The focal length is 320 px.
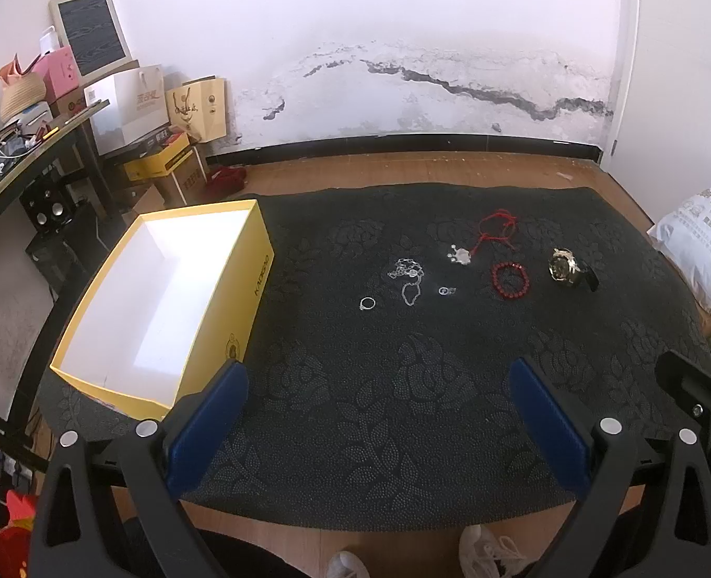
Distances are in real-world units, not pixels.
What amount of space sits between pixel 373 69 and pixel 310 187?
673 mm

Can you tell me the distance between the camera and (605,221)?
0.478 meters

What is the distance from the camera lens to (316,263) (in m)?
0.473

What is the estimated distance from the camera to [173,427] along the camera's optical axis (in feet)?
0.234

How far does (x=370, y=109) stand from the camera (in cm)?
146.1

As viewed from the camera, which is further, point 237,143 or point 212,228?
point 237,143

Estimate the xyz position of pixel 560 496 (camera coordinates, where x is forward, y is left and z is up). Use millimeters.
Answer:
(221, -199, -213)

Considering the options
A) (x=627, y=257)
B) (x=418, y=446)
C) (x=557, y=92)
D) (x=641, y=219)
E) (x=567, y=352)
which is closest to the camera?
(x=418, y=446)

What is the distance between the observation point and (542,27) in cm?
98.1

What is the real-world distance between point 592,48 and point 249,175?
205.9 cm

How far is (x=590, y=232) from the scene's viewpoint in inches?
18.11

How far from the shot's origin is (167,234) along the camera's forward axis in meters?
0.474

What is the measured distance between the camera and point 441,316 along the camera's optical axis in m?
0.388

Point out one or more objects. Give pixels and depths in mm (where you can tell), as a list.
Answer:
- red bead bracelet [511,280]
- silver ring [367,303]
- white sack [708,249]
- black mat [426,390]: 328 mm
- open yellow box [165,296]: 462 mm
- silver pendant [461,256]: 447 mm

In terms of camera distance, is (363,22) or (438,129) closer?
(363,22)

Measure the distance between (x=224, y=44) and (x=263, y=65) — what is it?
9.93 inches

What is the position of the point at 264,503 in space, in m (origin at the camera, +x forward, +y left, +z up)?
(0.259, 0.093, -0.214)

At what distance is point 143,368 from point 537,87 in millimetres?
1930
